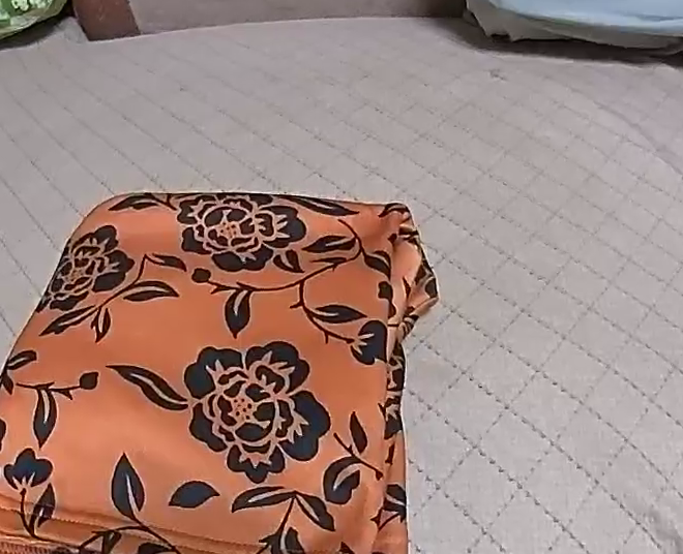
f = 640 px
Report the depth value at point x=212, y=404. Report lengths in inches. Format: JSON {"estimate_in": 12.5}
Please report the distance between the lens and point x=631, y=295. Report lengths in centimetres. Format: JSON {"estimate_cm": 42.3}
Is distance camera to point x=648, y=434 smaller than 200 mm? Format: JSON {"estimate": false}
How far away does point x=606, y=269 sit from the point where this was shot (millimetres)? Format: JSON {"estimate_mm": 440}
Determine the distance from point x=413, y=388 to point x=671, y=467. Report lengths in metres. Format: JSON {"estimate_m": 0.168}
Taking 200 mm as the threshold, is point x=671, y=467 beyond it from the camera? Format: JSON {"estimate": true}
